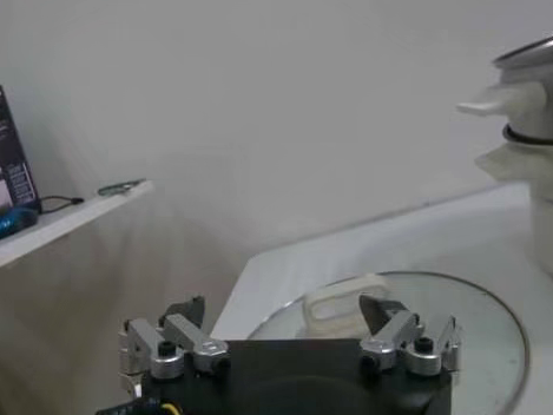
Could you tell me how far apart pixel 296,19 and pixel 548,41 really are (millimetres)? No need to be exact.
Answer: They're about 369 mm apart.
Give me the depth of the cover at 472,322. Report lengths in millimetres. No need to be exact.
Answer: Its depth is about 371 mm.
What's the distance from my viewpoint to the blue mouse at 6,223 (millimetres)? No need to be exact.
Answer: Looks like 482 mm.
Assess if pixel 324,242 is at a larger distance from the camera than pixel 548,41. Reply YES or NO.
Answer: YES.
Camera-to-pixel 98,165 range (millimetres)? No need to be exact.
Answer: I'd say 784 mm.
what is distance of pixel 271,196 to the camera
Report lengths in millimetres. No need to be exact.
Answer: Roughly 746 mm from the viewpoint.
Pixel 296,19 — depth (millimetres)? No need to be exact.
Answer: Its depth is about 652 mm.
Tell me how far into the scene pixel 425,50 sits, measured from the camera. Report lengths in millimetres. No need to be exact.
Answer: It's 635 mm away.
